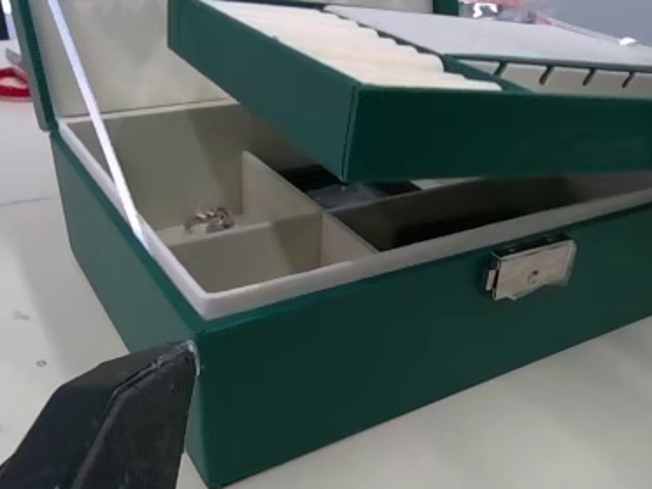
Query: What depth would a depth sensor at the camera report for the point at 356,381?
Result: 0.212 m
Query: Estimate the distance from the camera to the point at 132,218.
Result: 0.218 m
Query: Which sits further from the lens, the point at 253,207 or the point at 600,107?
Result: the point at 253,207
Query: Work out how far the point at 132,218 is from the point at 81,449.
Result: 0.158 m
Query: Estimate, in the real 3D scene, the distance from the point at 356,381 to the point at 600,107.
Result: 0.110 m
Query: Which is nearer in depth, the point at 186,190 or the point at 81,449?
Result: the point at 81,449
